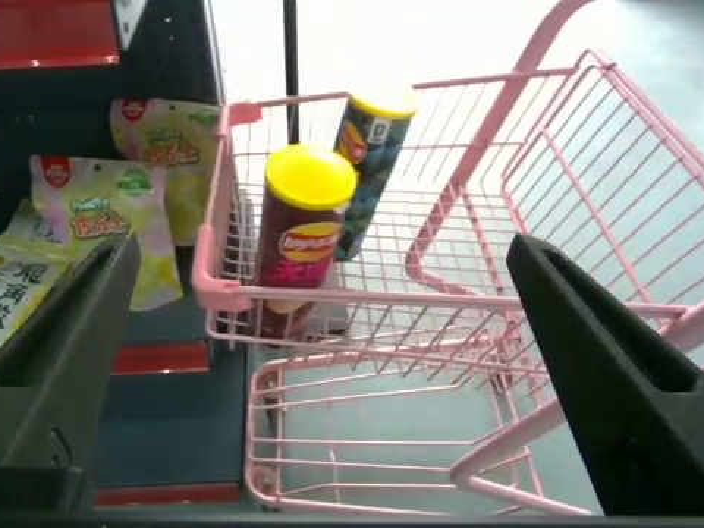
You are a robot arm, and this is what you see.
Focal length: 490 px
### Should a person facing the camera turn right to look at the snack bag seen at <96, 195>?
yes

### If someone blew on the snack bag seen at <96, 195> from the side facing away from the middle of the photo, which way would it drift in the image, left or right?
right

